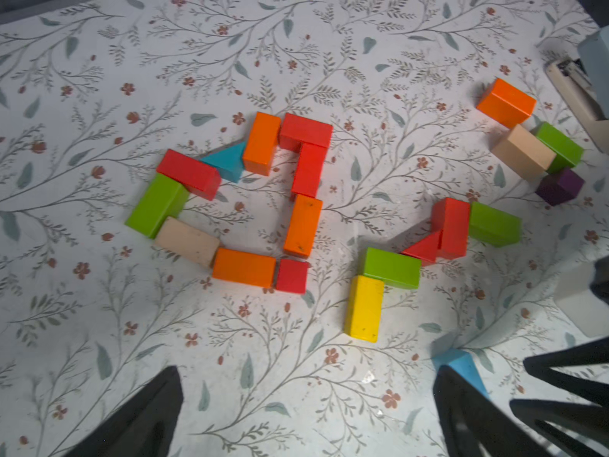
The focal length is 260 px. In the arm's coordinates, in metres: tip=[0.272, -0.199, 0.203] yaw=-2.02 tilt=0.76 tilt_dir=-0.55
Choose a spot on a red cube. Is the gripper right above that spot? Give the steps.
Red cube: pixel (292, 269)
Spot straight below the gripper: (289, 334)
Error right in the picture ≈ 0.000 m
Error up in the picture ≈ 0.061 m
Picture right, in the arm's axes = (cos(yaw), sin(yaw)) = (cos(-2.02), sin(-2.02)) = (-0.434, -0.901)
Picture up, in the arm's axes = (-sin(yaw), cos(yaw)) = (0.901, -0.434)
Move = error right × picture right + error up × picture up = 0.000 × (-0.434, -0.901) + 0.061 × (0.901, -0.434) = (0.055, -0.026) m
Goal = tip + move = (0.272, -0.199) + (0.055, -0.026) = (0.327, -0.225) m
Length of the move = √(0.055² + (-0.026)²) = 0.061 m
Lined up (within 0.02 m)? 0.061 ≥ 0.02, so no
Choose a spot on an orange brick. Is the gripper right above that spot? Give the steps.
Orange brick: pixel (508, 105)
Spot straight below the gripper: (289, 334)
Error right in the picture ≈ 0.280 m
Error up in the picture ≈ 0.265 m
Picture right, in the arm's axes = (cos(yaw), sin(yaw)) = (cos(-2.02), sin(-2.02)) = (-0.434, -0.901)
Picture up, in the arm's axes = (-sin(yaw), cos(yaw)) = (0.901, -0.434)
Move = error right × picture right + error up × picture up = 0.280 × (-0.434, -0.901) + 0.265 × (0.901, -0.434) = (0.117, -0.367) m
Goal = tip + move = (0.272, -0.199) + (0.117, -0.367) = (0.389, -0.566) m
Length of the move = √(0.117² + (-0.367)²) = 0.385 m
Lined up (within 0.02 m)? 0.385 ≥ 0.02, so no
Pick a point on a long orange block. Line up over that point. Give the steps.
Long orange block: pixel (307, 206)
Spot straight below the gripper: (289, 334)
Error right in the picture ≈ 0.016 m
Error up in the picture ≈ 0.123 m
Picture right, in the arm's axes = (cos(yaw), sin(yaw)) = (cos(-2.02), sin(-2.02)) = (-0.434, -0.901)
Picture up, in the arm's axes = (-sin(yaw), cos(yaw)) = (0.901, -0.434)
Move = error right × picture right + error up × picture up = 0.016 × (-0.434, -0.901) + 0.123 × (0.901, -0.434) = (0.104, -0.068) m
Goal = tip + move = (0.272, -0.199) + (0.104, -0.068) = (0.376, -0.267) m
Length of the move = √(0.104² + (-0.068)²) = 0.124 m
Lined up to begin with (within 0.02 m)? 0.124 ≥ 0.02, so no
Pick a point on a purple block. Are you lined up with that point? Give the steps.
Purple block: pixel (559, 187)
Spot straight below the gripper: (289, 334)
Error right in the picture ≈ 0.327 m
Error up in the picture ≈ 0.160 m
Picture right, in the arm's axes = (cos(yaw), sin(yaw)) = (cos(-2.02), sin(-2.02)) = (-0.434, -0.901)
Picture up, in the arm's axes = (-sin(yaw), cos(yaw)) = (0.901, -0.434)
Move = error right × picture right + error up × picture up = 0.327 × (-0.434, -0.901) + 0.160 × (0.901, -0.434) = (0.002, -0.364) m
Goal = tip + move = (0.272, -0.199) + (0.002, -0.364) = (0.274, -0.563) m
Length of the move = √(0.002² + (-0.364)²) = 0.364 m
Lined up (within 0.02 m)? 0.364 ≥ 0.02, so no
